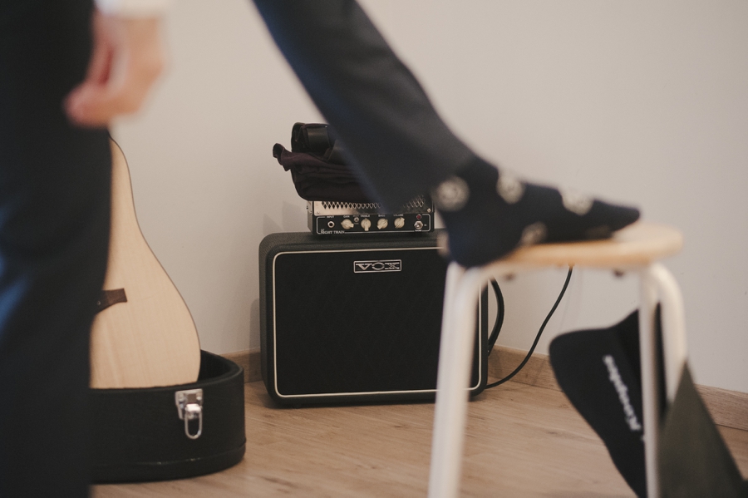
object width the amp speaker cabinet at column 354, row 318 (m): 0.4
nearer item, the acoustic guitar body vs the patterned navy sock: patterned navy sock
